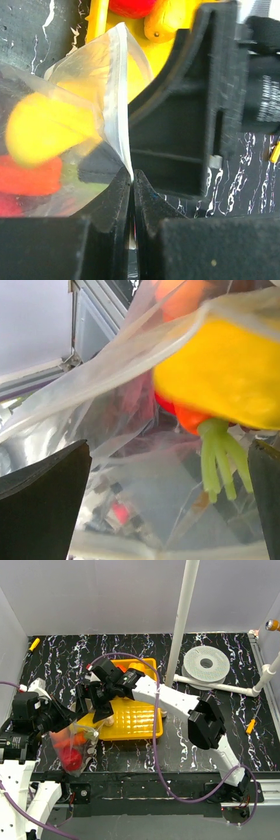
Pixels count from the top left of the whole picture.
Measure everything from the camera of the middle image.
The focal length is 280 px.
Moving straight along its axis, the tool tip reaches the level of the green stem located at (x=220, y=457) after 1.3 cm.
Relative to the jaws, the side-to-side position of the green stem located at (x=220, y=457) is 4.1 cm right.
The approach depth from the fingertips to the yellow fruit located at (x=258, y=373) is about 2.6 cm.
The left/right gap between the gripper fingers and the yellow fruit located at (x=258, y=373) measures 5.4 cm right.
